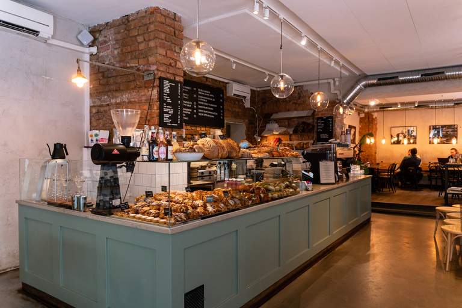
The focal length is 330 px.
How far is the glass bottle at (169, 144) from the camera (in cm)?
260.9
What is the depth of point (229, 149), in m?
3.018
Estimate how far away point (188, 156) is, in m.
2.582
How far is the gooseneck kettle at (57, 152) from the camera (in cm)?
327.0
